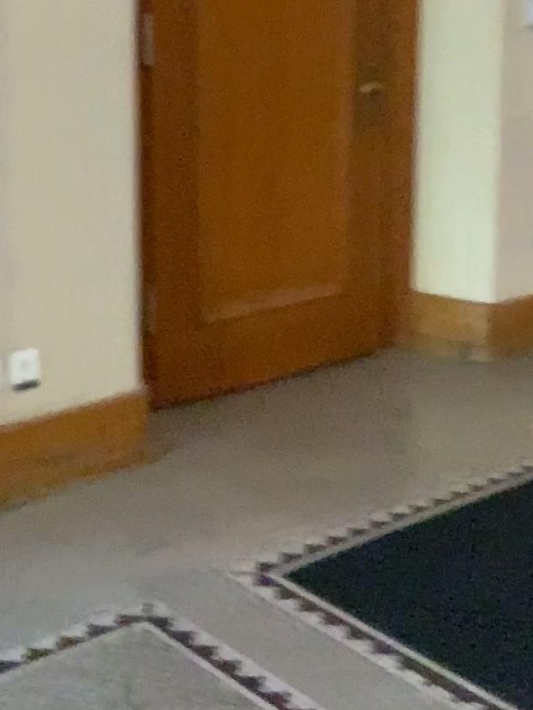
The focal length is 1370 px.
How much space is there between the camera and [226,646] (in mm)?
3093

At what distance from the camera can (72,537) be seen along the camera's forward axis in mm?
3593

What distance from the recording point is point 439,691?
2.93 m

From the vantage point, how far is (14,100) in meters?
3.58

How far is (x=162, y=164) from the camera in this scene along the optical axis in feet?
14.1

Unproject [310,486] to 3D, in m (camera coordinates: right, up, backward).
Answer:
(0.12, -0.36, -3.94)

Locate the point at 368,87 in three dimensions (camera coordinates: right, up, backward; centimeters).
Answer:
(36, 94, -480)

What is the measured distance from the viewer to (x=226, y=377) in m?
4.68

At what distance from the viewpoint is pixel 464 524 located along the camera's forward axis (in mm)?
3704

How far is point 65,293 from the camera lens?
12.5ft

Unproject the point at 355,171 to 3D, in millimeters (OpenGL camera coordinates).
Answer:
(316, 651, -4860)

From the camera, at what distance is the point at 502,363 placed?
501 centimetres
